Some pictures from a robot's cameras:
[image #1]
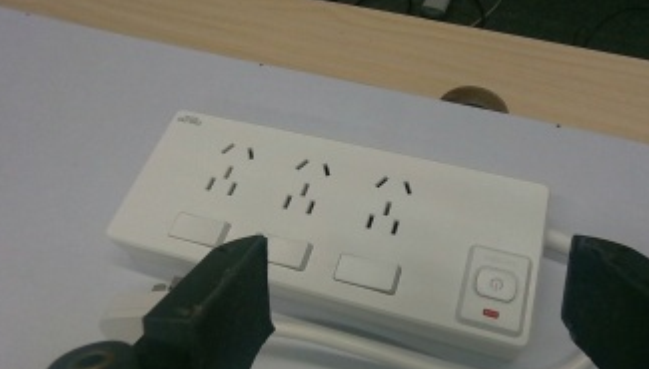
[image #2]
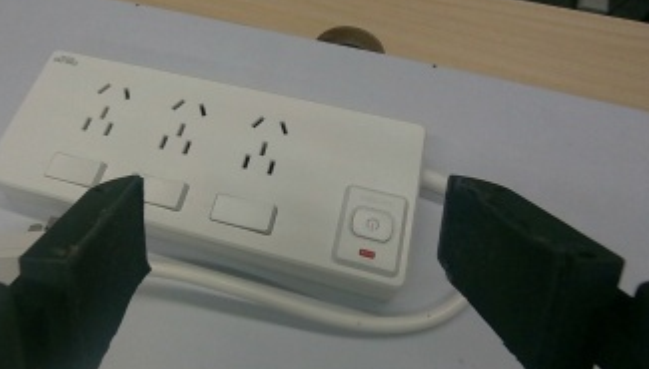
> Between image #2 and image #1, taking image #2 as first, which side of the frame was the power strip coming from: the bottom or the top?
the top
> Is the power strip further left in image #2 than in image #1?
yes
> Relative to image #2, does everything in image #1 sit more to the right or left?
right
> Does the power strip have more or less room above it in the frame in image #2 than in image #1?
less
